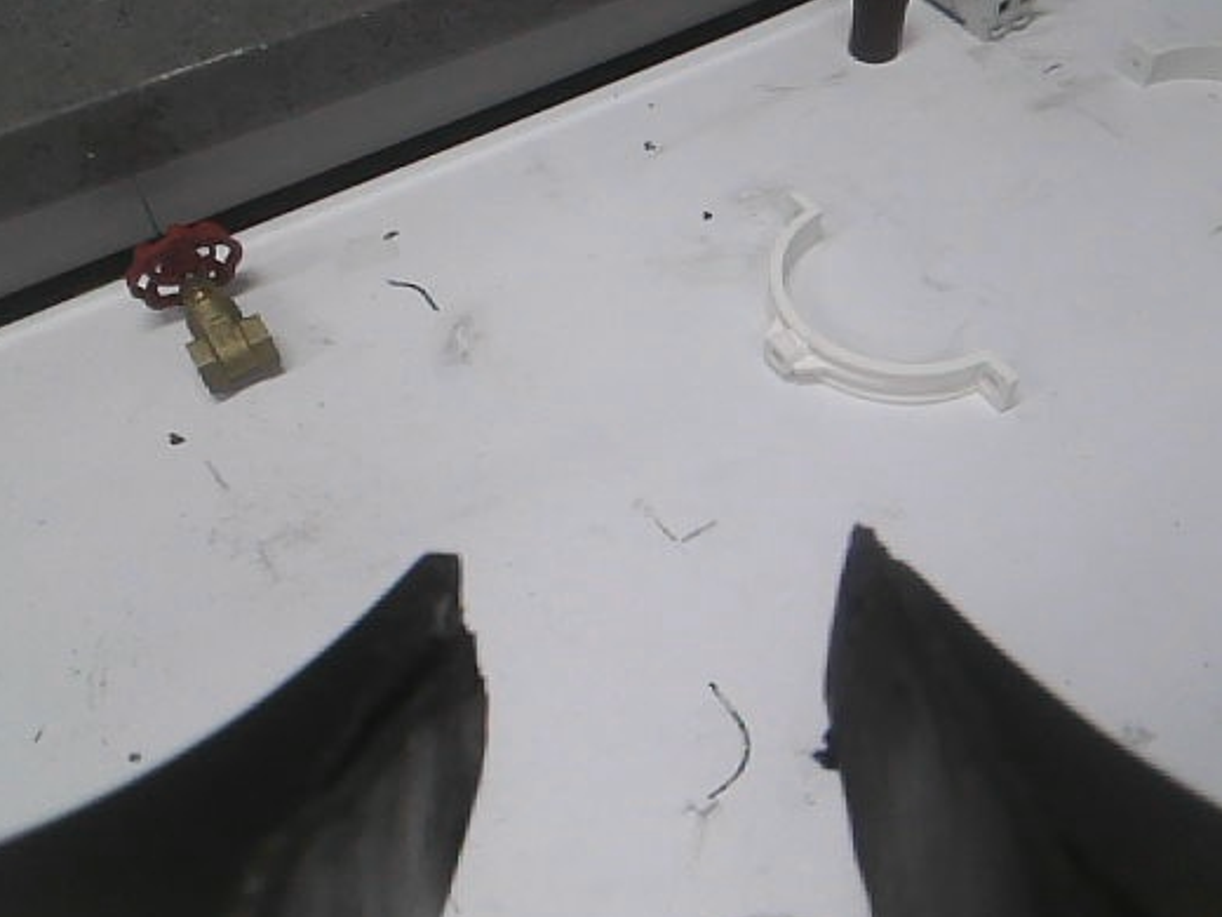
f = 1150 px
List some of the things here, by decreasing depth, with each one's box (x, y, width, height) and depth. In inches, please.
- brass valve with red handle: [125, 221, 155, 174], 20.4 in
- white plastic curved bracket: [764, 193, 254, 218], 19.8 in

